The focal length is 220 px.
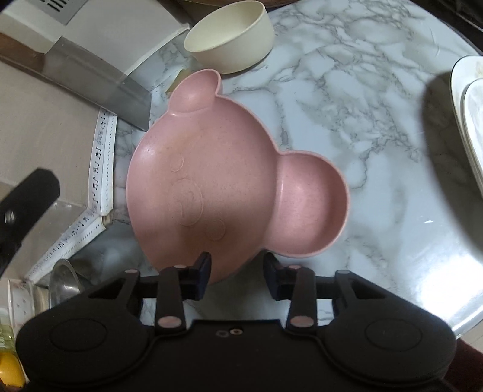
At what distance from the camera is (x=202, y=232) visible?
0.198 meters

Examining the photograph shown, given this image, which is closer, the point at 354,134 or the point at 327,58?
the point at 354,134

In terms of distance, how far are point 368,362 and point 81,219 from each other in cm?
25.7

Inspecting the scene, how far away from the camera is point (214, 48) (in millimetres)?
189

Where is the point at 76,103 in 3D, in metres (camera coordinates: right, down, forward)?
(-0.199, -0.127, 0.206)

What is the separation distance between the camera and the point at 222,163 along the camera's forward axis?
20.8cm

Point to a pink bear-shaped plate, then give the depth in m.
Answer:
(211, 181), 0.209 m

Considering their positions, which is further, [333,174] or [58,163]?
[58,163]

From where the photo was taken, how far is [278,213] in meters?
0.154

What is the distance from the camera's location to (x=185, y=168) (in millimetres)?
228

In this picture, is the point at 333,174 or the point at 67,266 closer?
the point at 333,174

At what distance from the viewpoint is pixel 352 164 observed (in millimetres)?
156

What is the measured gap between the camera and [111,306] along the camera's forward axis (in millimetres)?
57

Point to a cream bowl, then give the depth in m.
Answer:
[232,39], 0.180 m

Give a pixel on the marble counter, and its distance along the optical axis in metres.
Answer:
(347, 90), 0.171 metres

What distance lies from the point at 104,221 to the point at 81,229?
5.1cm

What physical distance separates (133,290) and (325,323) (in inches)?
4.79

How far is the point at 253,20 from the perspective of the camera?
0.709 feet

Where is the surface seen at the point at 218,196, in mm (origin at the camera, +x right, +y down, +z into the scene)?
(-17, -8, 201)

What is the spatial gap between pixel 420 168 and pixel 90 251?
0.372 metres
